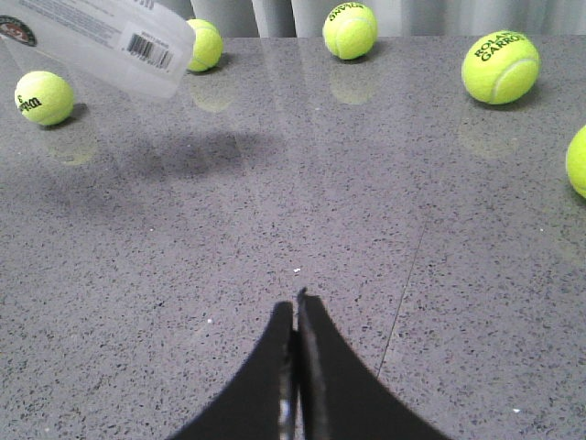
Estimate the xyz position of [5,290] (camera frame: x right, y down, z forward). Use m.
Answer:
(-0.235, 0.064, 0.365)

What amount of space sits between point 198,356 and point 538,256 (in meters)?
0.23

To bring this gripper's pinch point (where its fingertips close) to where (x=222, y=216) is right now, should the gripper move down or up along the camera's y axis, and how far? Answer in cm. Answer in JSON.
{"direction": "up", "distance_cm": 2.6}

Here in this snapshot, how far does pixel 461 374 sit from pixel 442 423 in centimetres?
3.0

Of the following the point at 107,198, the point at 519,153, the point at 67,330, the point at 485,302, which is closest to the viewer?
the point at 485,302

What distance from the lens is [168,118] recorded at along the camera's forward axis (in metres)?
0.55

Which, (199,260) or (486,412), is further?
(199,260)

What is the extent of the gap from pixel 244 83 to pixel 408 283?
1.258 feet

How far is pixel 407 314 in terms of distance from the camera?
10.95 inches

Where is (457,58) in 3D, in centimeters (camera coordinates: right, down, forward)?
(18.6, -17.6, 52.4)

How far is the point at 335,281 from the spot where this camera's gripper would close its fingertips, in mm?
193

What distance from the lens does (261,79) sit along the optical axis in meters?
0.58

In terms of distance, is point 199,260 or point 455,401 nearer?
point 455,401

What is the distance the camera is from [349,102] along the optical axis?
0.49 m

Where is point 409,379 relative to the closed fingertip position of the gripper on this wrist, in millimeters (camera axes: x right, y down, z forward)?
(62, 61, 131)

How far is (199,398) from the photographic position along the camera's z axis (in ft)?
0.86

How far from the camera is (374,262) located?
315 millimetres

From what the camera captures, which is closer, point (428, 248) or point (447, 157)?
point (428, 248)

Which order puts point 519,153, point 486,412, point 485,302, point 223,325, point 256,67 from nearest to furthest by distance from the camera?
point 486,412, point 485,302, point 223,325, point 519,153, point 256,67

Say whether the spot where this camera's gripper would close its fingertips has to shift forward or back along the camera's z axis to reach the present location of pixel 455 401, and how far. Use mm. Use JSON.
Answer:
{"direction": "forward", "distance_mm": 117}

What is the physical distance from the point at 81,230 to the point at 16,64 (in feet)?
1.94

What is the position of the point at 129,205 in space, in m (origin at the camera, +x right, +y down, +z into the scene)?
(-0.156, -0.004, 0.422)

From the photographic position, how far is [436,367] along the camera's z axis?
0.820 ft

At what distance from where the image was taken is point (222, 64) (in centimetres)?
64.7

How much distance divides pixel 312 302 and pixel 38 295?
0.32 m

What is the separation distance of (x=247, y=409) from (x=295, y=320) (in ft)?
0.39

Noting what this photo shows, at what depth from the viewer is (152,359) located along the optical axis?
0.945 ft
